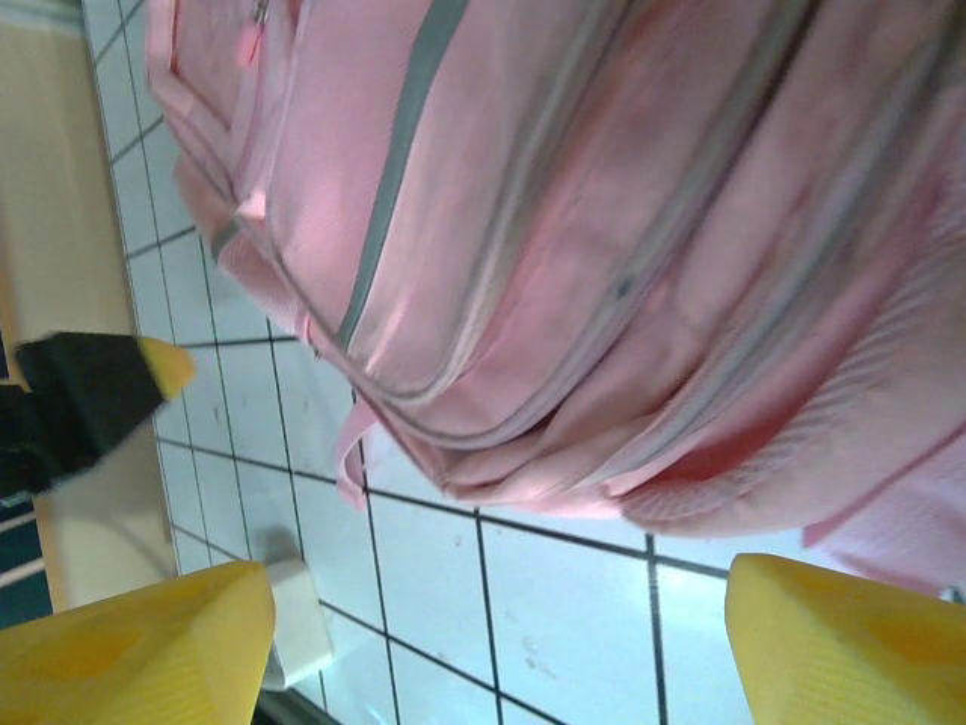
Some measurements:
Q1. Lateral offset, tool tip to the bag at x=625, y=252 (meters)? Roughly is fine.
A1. Right: 0.04 meters.

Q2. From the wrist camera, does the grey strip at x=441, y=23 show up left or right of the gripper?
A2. Left.

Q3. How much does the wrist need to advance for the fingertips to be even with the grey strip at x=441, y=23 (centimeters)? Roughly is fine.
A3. 12 centimeters.

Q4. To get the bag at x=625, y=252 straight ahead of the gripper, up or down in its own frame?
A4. Up.

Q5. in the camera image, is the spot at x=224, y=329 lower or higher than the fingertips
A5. Higher.

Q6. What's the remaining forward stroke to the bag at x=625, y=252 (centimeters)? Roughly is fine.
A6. 9 centimeters.

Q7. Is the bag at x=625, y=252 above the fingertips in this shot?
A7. Yes.

